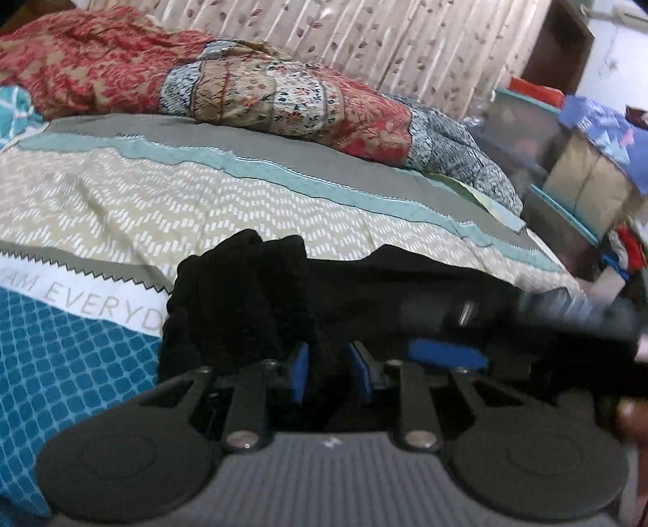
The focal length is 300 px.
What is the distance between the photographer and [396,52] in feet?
3.51

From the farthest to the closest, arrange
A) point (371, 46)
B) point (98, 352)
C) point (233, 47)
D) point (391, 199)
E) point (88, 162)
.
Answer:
point (371, 46) > point (233, 47) > point (391, 199) > point (88, 162) > point (98, 352)

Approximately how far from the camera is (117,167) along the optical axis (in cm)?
30.8

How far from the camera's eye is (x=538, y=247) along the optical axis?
726mm

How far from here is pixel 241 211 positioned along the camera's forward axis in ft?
1.10

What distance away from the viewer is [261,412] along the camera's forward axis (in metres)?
0.07

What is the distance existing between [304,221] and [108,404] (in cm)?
30.6

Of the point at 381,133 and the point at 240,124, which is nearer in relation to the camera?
the point at 240,124

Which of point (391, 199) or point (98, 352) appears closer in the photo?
point (98, 352)

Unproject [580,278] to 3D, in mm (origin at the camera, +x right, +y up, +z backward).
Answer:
(824, 0, -744)

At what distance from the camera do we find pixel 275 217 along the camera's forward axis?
353 mm

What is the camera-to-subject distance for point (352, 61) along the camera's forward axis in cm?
108.3

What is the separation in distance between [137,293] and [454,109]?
1.61 m

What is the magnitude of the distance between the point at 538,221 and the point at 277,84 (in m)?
0.96

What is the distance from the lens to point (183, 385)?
0.08 metres

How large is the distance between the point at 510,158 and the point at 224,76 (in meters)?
1.12

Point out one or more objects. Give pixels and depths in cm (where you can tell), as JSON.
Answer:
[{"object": "crumpled red floral quilt", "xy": [251, 93], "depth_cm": 55.4}, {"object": "patterned bedspread", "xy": [122, 211], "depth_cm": 23.8}, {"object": "curtain", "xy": [405, 45], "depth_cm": 104.5}, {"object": "black pants", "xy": [251, 300]}]

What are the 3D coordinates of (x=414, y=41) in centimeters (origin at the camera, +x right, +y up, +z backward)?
(38.6, 109.3, -103.0)
